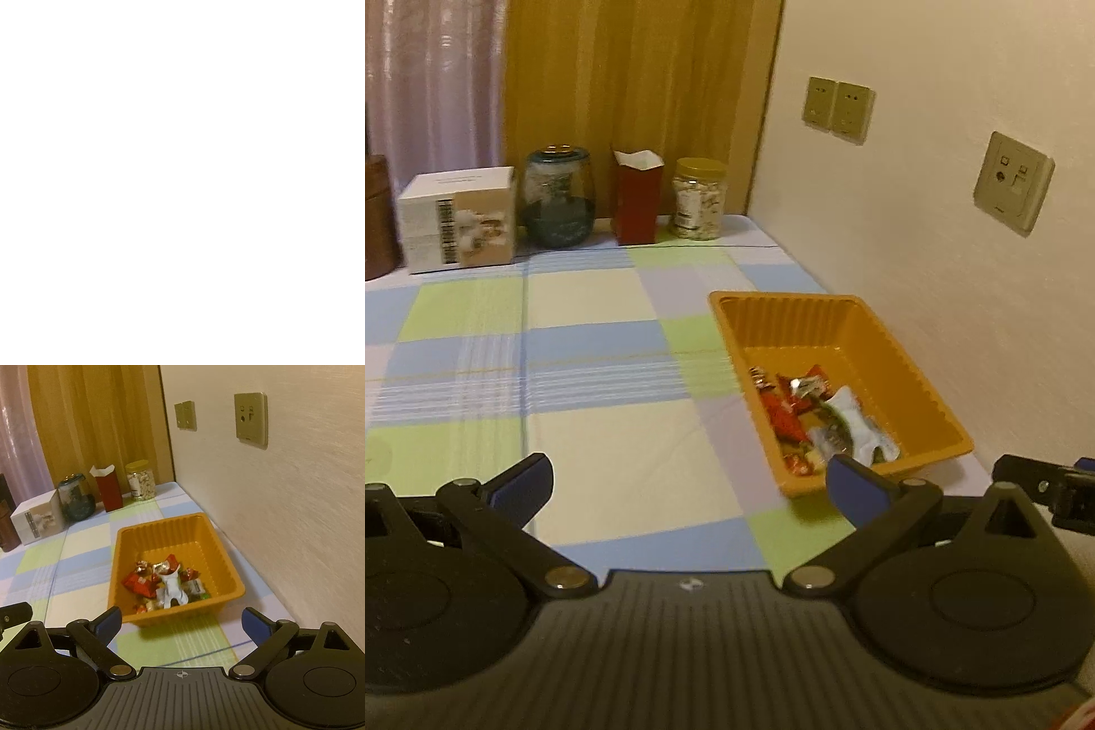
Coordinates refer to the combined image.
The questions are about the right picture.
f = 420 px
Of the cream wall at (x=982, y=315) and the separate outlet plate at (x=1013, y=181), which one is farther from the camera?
cream wall
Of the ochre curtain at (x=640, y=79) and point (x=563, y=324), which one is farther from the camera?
ochre curtain at (x=640, y=79)
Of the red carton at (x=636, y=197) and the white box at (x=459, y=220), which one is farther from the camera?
red carton
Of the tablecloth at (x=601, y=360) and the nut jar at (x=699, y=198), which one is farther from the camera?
nut jar
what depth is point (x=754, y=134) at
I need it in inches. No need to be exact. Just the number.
30
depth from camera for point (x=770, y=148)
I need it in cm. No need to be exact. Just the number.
75
